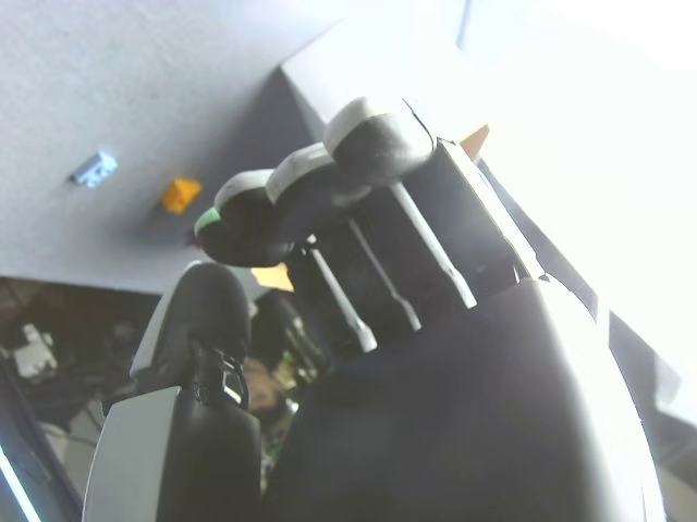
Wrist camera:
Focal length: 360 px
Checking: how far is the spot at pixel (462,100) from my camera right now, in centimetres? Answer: 33.3 cm.
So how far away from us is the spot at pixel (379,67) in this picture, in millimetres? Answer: 343 mm.
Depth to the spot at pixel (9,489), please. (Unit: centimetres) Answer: 41.2 cm.
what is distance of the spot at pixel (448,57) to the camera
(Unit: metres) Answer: 0.342 m.
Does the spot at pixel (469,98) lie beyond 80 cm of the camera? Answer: No.
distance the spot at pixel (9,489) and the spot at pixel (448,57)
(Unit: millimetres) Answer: 693 mm.
